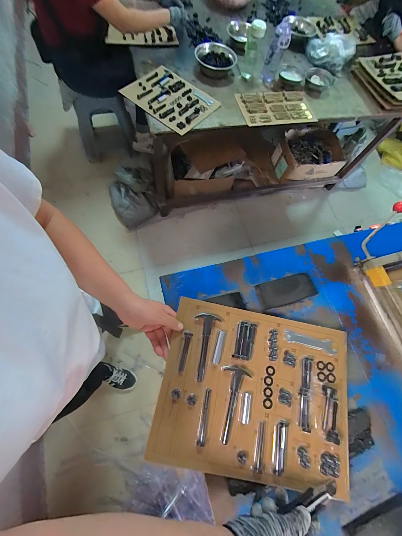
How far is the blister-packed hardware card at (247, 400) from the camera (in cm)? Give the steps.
Opposite edges: (161, 384), (348, 423)
True span ≈ 39.8 cm
Span in pixels = sqrt((348 - 161)^2 + (423 - 384)^2) = 191 px
Focal length ≈ 220 px
Distance = focal length * true span / span in pixels = 220 * 39.8 / 191 = 45.8 cm
